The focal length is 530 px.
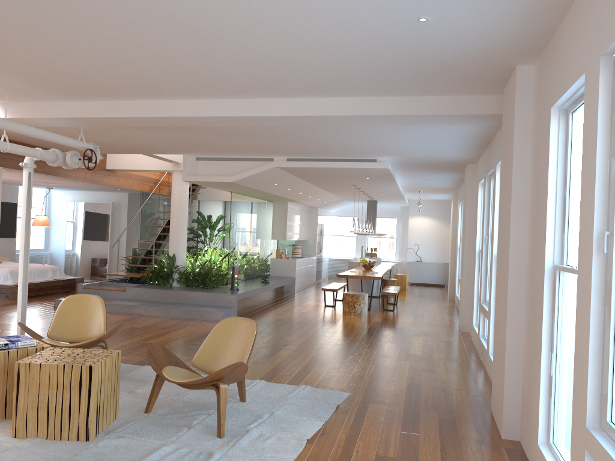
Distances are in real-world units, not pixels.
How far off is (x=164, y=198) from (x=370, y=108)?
8.99 metres

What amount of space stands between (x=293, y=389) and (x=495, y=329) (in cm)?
190

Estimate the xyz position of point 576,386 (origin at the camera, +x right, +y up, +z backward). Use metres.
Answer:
(1.30, -0.76, -2.58)

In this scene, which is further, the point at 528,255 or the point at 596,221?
the point at 528,255

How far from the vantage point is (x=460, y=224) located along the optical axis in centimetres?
1176

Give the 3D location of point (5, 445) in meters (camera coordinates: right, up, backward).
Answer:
(-1.96, -1.40, -3.46)

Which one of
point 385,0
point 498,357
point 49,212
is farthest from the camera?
point 49,212

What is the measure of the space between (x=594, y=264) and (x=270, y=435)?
2492 mm

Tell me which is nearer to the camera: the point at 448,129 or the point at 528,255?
the point at 528,255

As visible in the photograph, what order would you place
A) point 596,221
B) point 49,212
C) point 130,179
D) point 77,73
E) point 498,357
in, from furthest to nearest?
point 49,212 → point 130,179 → point 77,73 → point 498,357 → point 596,221

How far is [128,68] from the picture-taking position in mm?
4461

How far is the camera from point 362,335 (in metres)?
7.92

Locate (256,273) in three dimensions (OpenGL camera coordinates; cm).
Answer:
(-120, -101, -1247)

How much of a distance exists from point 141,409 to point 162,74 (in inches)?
111

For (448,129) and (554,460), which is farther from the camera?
(448,129)

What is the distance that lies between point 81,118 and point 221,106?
1645mm

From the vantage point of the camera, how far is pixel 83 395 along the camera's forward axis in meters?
3.60

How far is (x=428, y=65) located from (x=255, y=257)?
28.8ft

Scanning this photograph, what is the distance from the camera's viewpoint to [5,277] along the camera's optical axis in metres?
10.2

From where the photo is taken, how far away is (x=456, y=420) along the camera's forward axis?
4.35 m

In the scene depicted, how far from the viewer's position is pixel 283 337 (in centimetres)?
753

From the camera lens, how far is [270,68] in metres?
4.32

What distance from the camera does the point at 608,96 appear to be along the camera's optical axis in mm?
2405
